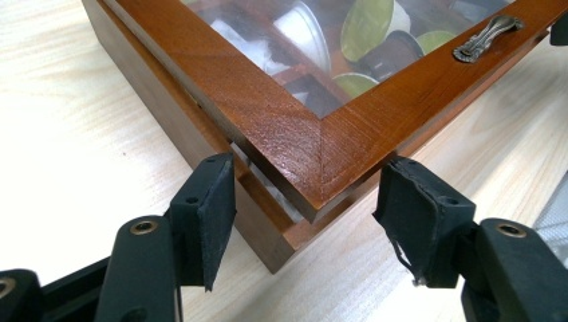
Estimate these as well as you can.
pixel <419, 203> depth (from camera) ... 0.075 m
distance from camera to pixel <172, 242> ... 0.062 m
direct distance pixel <131, 52>–pixel <361, 212> ... 0.142 m
depth margin pixel <131, 52> over pixel <279, 212> ... 0.029 m
depth reading for pixel <361, 212> ... 0.166 m
foreground pick, pixel <409, 52> vs pixel <95, 215> ... pixel <95, 215>
